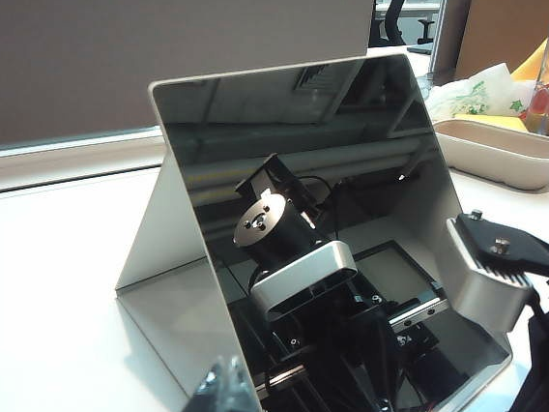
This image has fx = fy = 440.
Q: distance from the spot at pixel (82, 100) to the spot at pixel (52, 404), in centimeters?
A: My estimate is 49.9 centimeters.
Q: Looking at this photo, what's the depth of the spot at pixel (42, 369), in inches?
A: Looks like 11.8 inches.
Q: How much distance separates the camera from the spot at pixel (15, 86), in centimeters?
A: It's about 61.0 centimeters away.
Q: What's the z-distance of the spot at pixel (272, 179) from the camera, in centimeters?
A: About 24.8 centimeters.
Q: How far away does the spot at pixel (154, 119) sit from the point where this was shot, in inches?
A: Looks like 28.6 inches.
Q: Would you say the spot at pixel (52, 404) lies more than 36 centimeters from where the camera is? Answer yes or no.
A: No
